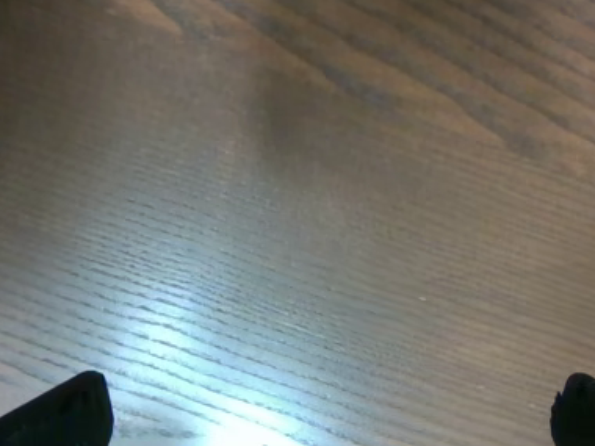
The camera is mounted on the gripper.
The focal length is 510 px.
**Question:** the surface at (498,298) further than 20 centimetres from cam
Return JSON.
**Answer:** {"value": true}

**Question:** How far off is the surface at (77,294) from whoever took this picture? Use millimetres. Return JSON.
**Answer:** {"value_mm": 245}

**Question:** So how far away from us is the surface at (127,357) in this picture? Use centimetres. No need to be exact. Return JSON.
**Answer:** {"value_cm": 25}

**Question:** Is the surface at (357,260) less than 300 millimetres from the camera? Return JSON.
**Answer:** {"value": true}

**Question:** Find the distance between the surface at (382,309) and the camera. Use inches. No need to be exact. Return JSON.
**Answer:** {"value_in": 10}

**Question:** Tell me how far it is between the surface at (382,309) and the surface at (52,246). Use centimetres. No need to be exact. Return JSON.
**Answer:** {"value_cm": 16}

